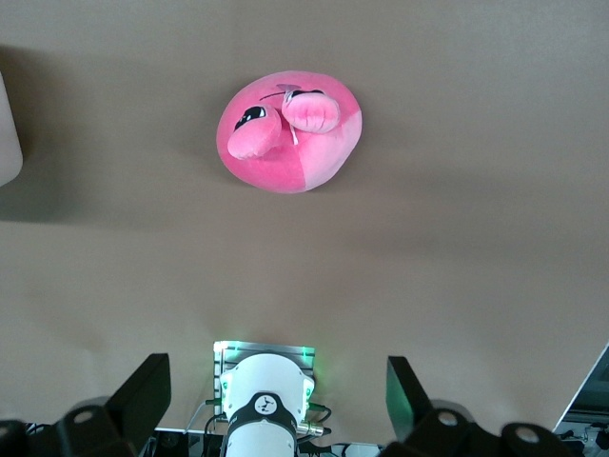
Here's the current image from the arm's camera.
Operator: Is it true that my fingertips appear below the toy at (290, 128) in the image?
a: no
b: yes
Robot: b: yes
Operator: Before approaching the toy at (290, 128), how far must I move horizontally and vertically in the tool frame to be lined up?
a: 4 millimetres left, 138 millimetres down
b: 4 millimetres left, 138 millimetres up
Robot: b: 4 millimetres left, 138 millimetres up
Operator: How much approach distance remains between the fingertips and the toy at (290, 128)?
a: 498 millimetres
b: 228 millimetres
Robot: b: 228 millimetres
